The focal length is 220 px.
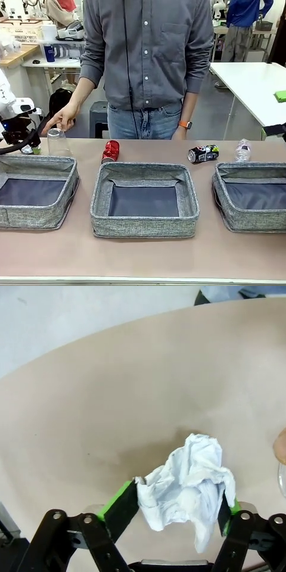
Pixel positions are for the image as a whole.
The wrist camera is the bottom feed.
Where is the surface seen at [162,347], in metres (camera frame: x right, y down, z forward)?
(0.010, -0.047, 0.118)

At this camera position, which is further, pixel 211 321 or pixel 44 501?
pixel 44 501

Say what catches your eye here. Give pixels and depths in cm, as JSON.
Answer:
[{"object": "crumpled white paper ball", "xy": [188, 485], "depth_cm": 11.5}]

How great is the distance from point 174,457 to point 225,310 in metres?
0.095

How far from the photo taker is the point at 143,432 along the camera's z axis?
13.4 cm

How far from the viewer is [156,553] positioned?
0.548 feet

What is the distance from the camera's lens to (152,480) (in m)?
0.125

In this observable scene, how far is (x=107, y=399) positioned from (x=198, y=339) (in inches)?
2.53

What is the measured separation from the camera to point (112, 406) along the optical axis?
13.0cm

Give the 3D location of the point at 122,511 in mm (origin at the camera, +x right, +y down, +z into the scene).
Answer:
(-12, 47, 117)

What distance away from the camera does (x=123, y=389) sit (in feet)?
0.415

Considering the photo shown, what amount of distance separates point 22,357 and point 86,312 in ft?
1.338

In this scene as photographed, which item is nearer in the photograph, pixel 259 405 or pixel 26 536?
pixel 259 405

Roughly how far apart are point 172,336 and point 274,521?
0.115 meters

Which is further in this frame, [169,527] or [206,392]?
[169,527]

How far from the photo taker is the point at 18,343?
94.7cm

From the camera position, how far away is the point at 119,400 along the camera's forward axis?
0.128m

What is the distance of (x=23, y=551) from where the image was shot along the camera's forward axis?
1.082 m
